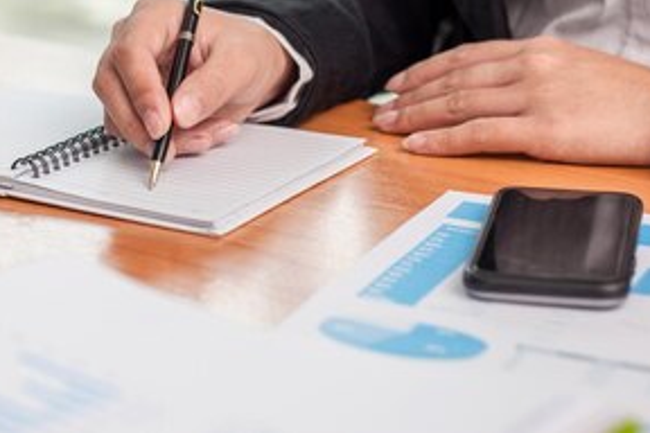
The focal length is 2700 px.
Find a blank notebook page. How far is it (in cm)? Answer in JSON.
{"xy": [204, 174], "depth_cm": 131.3}
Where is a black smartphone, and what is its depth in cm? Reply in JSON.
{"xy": [556, 246], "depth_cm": 117.4}
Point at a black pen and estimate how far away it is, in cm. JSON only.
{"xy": [183, 50], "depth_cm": 134.9}
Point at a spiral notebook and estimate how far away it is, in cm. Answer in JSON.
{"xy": [104, 165], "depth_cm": 132.4}
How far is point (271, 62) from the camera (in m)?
1.423
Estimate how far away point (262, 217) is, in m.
1.262
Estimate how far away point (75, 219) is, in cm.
126.1
